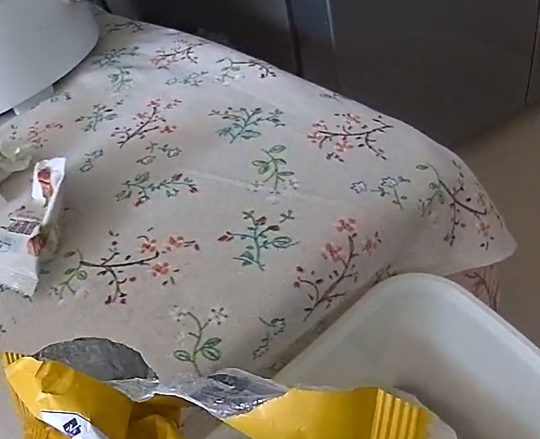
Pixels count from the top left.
Give me the range from the camera to point <335, 338>. Tell me briefly.
Estimated at 28.0 centimetres.
What's the depth to point <388, 368>? Tell me briefly.
Around 34.6 centimetres.
Estimate depth: point <423, 212>. Answer in a sentence.
I'd estimate 28.6 centimetres.
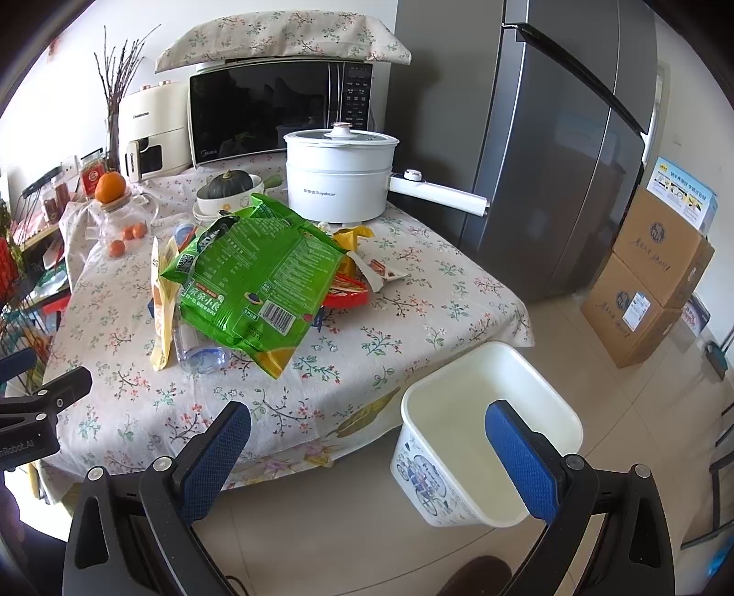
Give me the range from the camera to point <286, 255>. Tell me briefly.
Estimated at 29.2 centimetres.
What's the depth to point <586, 228>? Tell me briefly.
Around 71.5 centimetres.
Estimate depth: point <546, 236>. Answer in a sentence.
I'd estimate 66.3 centimetres.
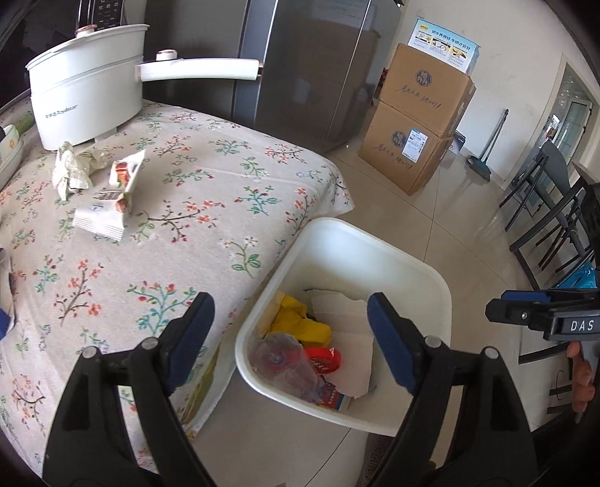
Give me the range from the camera to point <436, 241>. Tell me briefly.
Estimated at 75.2 centimetres.
What's the depth to point <152, 302>? Tell me briefly.
Around 13.0 centimetres.
Estimate depth: point <173, 314>. Answer in a sentence.
I'd estimate 12.8 centimetres.
